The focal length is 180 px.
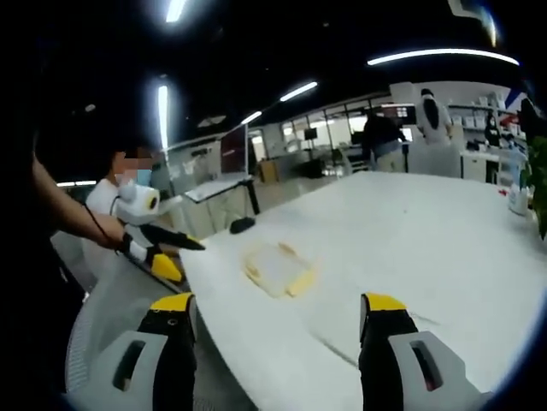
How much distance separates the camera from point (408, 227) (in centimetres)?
38.8

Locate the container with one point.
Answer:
(277, 270)

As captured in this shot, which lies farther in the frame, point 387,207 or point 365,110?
point 365,110

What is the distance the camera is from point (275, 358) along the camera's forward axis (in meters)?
0.181

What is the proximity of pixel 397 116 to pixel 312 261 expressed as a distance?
3.366 m

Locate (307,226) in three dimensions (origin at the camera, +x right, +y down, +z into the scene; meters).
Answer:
(0.094, 0.046, 0.549)

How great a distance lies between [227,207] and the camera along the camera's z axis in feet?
3.572

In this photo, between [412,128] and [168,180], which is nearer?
[412,128]

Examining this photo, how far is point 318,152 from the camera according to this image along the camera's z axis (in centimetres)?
532.6

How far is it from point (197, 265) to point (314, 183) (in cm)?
423.4

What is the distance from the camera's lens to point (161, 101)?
2.460 metres

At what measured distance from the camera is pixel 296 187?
4.456 metres

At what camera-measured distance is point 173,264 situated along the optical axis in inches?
8.96

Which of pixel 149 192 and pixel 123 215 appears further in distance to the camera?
pixel 149 192

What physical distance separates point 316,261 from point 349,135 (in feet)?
18.378

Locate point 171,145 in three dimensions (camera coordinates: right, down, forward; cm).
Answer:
(-318.5, -200.6, 455.0)

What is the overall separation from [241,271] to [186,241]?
142 mm

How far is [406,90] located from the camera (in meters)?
3.064
